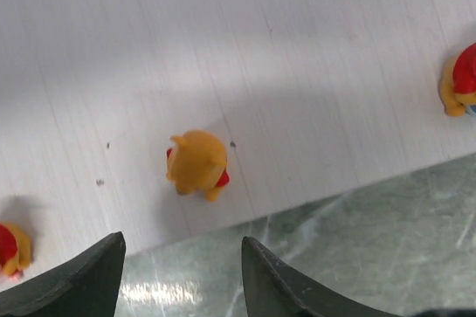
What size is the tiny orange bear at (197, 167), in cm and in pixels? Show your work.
True span: about 2.4 cm
Endpoints: (197, 189), (199, 130)
Span in the image = sqrt((199 - 197)^2 + (189 - 130)^2) = 59 px
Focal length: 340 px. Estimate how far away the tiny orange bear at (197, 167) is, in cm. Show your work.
Depth = focal length * true span / span in the image = 340 * 2.4 / 59 = 13.8 cm
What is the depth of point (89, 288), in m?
0.103
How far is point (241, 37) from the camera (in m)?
0.175
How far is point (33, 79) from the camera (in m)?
0.189
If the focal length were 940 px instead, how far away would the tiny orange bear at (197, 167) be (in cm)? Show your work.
Depth = focal length * true span / span in the image = 940 * 2.4 / 59 = 38.2 cm
